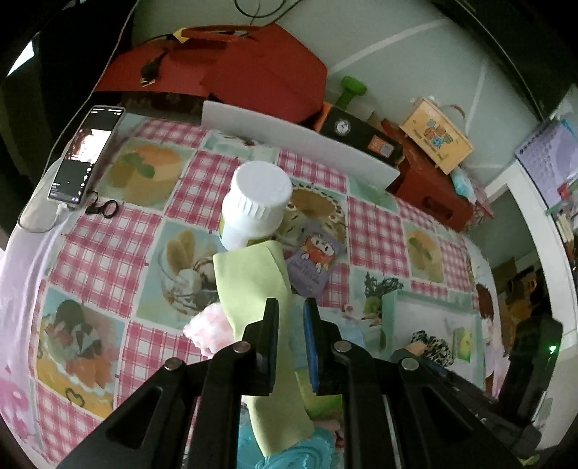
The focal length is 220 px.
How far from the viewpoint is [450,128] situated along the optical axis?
408mm

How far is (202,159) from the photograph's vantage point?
0.912 feet

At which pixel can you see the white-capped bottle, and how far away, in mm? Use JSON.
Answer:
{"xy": [258, 202], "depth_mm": 161}

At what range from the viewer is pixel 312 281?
244mm

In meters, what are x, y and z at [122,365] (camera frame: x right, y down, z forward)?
(-0.159, 0.113, 0.145)

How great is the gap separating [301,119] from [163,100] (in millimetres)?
354

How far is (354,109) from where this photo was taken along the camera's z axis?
0.551m

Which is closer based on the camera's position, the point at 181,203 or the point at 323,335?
the point at 323,335

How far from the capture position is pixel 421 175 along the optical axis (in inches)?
17.30

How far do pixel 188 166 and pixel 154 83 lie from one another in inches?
9.47

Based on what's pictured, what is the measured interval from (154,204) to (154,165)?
0.067 meters

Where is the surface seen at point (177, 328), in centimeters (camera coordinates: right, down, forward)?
(-10.7, 7.8, 18.6)

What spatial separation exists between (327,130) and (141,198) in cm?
30.9

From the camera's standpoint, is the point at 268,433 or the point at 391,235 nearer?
the point at 268,433

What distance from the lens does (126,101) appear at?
36.2 centimetres

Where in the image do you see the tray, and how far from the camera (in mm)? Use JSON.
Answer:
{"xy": [388, 314], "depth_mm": 252}

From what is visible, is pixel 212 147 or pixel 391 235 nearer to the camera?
pixel 212 147

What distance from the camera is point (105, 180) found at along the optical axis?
212 millimetres

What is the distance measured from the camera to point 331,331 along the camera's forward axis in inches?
3.56

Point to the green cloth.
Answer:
(253,285)
